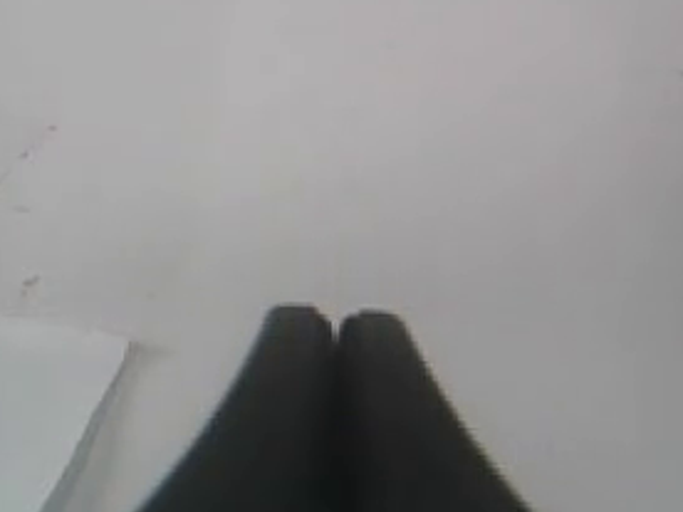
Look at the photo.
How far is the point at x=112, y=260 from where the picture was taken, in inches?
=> 14.9
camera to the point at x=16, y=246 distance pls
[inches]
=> 15.2
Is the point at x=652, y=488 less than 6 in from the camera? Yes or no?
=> no
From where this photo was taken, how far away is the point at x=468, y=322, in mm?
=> 348
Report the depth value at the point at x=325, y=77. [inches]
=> 17.1
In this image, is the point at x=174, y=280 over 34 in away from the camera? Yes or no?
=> no
